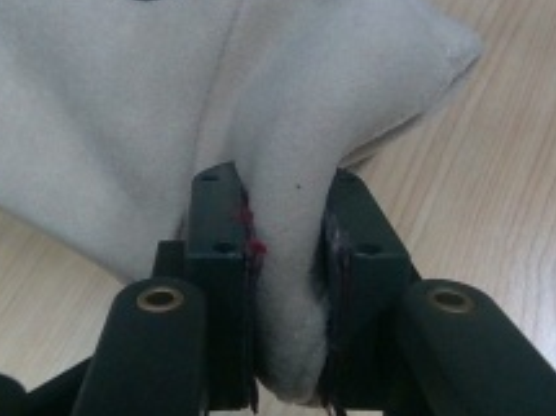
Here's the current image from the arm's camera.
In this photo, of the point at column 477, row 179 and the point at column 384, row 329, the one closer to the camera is the point at column 384, row 329.
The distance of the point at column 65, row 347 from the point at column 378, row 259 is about 0.16 m.
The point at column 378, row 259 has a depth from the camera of 0.08 m.
